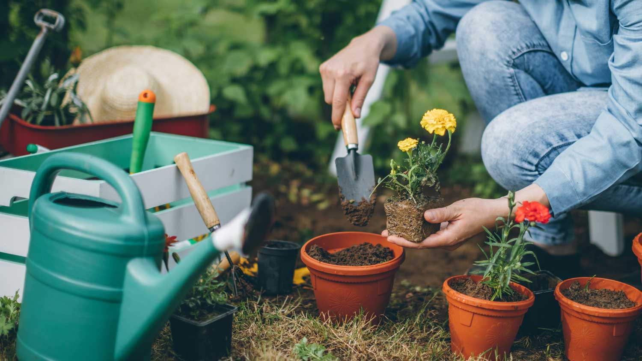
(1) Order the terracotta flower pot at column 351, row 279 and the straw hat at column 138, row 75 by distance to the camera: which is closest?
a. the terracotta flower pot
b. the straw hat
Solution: a
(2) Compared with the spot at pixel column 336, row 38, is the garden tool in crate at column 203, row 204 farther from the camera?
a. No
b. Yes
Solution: a
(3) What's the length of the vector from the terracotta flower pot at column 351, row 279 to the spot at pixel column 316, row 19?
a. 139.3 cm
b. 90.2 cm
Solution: a
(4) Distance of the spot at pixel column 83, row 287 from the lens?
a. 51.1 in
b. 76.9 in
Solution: a
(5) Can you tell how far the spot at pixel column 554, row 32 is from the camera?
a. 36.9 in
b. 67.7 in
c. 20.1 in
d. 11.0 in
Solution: b
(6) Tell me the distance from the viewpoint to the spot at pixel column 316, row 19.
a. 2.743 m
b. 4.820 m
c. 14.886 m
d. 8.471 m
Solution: a
